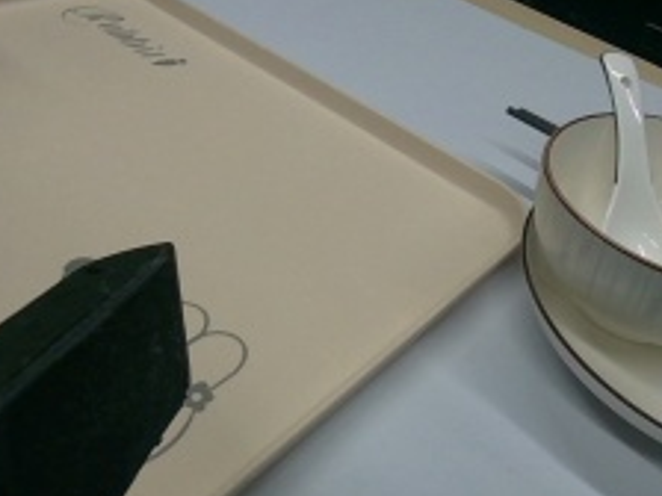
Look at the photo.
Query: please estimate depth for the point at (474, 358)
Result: 26.1 centimeters
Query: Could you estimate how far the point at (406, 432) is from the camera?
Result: 23.5 centimeters
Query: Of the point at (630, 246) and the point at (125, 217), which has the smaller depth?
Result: the point at (630, 246)
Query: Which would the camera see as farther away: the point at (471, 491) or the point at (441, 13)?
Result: the point at (441, 13)
